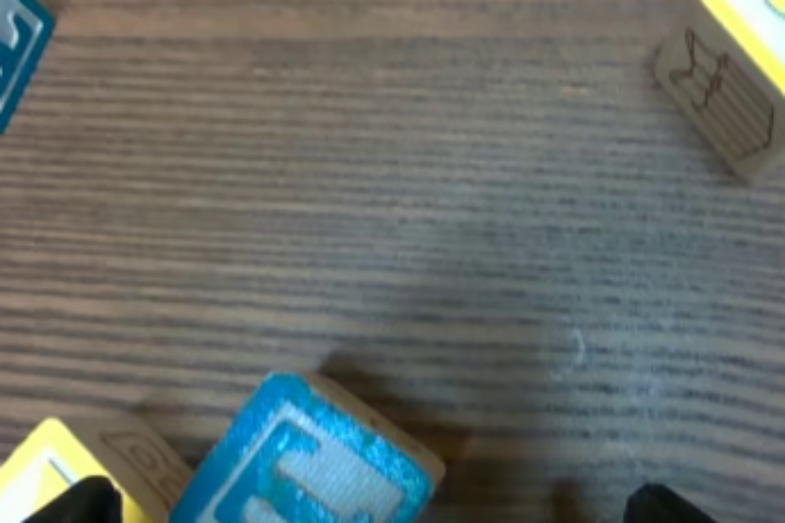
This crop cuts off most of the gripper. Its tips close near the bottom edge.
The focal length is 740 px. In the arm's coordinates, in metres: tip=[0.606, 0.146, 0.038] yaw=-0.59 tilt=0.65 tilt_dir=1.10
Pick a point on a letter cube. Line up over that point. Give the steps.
Letter cube: at (315, 483)
Going straight down, the gripper lands at: (394, 514)
Error right in the picture: about -0.011 m
Error up in the picture: about 0.004 m
Picture right, in the arm's axes = (cos(yaw), sin(yaw)) = (cos(-0.59), sin(-0.59)) = (0.831, -0.556)
Picture up, in the arm's axes = (-sin(yaw), cos(yaw)) = (0.556, 0.831)
Move = error right * picture right + error up * picture up = -0.011 * (0.831, -0.556) + 0.004 * (0.556, 0.831) = (-0.007, 0.009) m
Goal = tip + move = (0.606, 0.146) + (-0.007, 0.009) = (0.599, 0.155) m
Distance to move = sqrt((-0.007)^2 + 0.009^2) = 0.011 m
Lined up already (within 0.02 m)? 0.011 < 0.02, so yes
